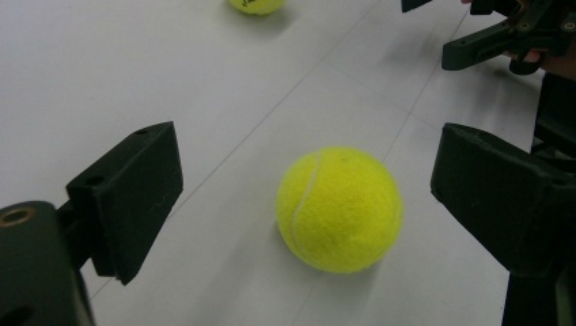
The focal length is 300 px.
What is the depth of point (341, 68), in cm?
27.2
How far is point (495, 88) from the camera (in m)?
0.304
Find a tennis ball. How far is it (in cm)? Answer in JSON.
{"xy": [338, 200], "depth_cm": 13.2}
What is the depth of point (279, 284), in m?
0.168
